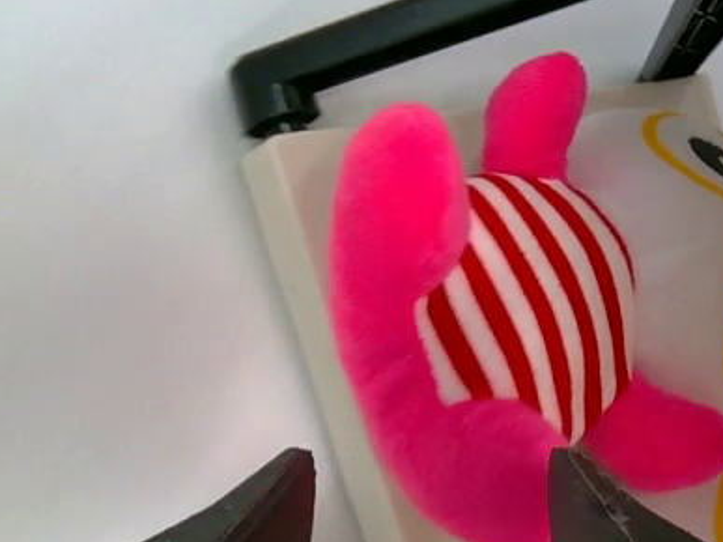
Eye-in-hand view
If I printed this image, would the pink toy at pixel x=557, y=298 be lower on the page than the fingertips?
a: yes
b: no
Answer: b
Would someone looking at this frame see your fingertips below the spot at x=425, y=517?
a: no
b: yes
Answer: a
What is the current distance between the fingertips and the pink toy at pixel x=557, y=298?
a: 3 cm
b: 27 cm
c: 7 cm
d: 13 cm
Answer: c
